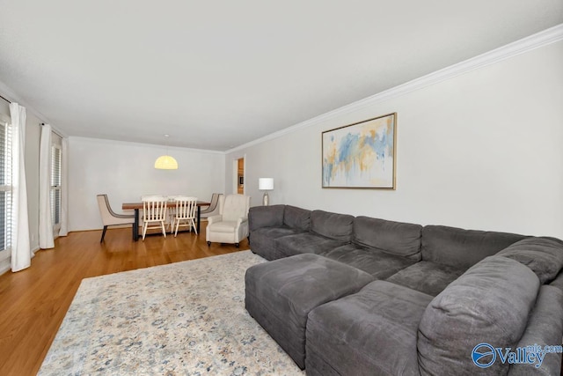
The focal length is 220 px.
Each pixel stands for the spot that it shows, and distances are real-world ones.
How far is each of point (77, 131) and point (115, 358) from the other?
564cm

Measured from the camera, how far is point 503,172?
203 cm

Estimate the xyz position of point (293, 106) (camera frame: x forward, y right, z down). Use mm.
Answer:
(3434, 182, -1252)

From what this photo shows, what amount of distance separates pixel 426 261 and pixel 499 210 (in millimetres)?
788

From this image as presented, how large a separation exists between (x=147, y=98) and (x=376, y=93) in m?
3.11

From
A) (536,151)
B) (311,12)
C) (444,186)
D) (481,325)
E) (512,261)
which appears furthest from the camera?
(444,186)

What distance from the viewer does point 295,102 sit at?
3287mm

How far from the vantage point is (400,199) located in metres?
2.79

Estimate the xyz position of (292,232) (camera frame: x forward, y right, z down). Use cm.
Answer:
(366, 18, 72)

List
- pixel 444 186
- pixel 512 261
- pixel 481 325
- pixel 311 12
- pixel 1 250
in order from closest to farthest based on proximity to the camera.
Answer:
pixel 481 325, pixel 512 261, pixel 311 12, pixel 444 186, pixel 1 250

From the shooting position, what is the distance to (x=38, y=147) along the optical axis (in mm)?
3775

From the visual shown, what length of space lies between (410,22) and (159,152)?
696 cm

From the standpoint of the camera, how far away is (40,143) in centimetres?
382

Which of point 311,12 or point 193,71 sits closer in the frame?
point 311,12

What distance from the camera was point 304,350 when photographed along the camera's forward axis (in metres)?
1.43

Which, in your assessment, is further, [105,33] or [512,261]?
[105,33]

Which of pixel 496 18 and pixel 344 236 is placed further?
pixel 344 236

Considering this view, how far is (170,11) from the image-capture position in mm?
1537

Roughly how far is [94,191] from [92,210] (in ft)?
1.61

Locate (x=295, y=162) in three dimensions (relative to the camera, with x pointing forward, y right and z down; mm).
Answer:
(4527, 275, -515)

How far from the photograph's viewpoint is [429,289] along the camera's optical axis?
1.72 metres

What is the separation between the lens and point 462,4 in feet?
4.87

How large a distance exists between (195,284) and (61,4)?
2.70 metres
